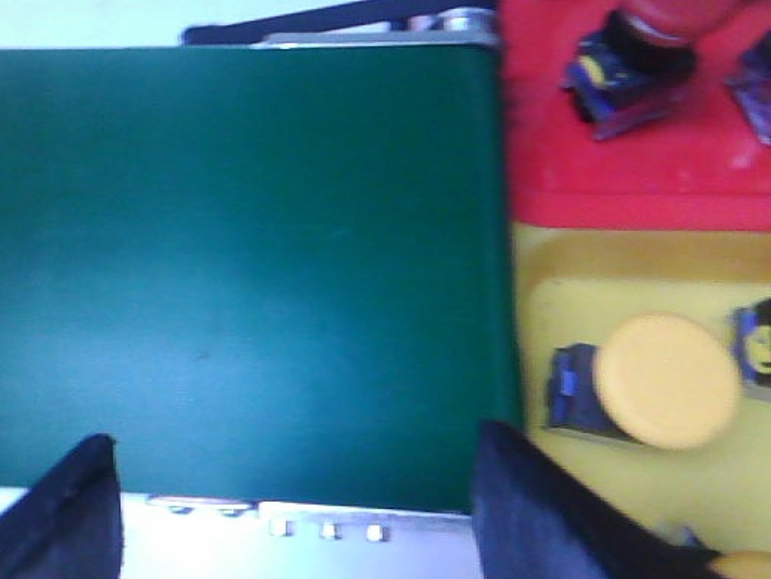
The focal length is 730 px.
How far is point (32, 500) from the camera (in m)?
0.091
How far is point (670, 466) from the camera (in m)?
0.273
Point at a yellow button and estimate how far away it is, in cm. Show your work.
Location: (667, 377)
Edges: (621, 427), (711, 337)
Apparent size = sqrt((711 - 621)^2 + (427 - 337)^2) = 127 px
True size ≈ 3.6 cm
Distance from the camera = focal length * true size / apparent size = 730 * 3.6 / 127 = 20.7 cm
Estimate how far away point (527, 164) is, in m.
0.305
